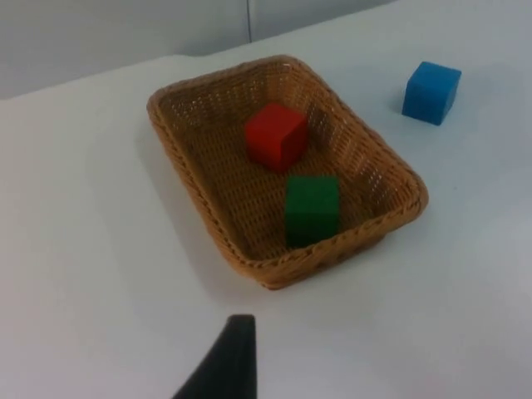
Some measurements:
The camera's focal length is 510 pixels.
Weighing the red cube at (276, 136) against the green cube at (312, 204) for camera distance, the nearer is the green cube.
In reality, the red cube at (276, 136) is 7.1 cm wide.
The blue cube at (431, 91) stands 5.0 cm high.
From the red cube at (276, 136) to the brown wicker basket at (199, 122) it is 12.7 cm.
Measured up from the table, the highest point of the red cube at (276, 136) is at 6.3 cm.
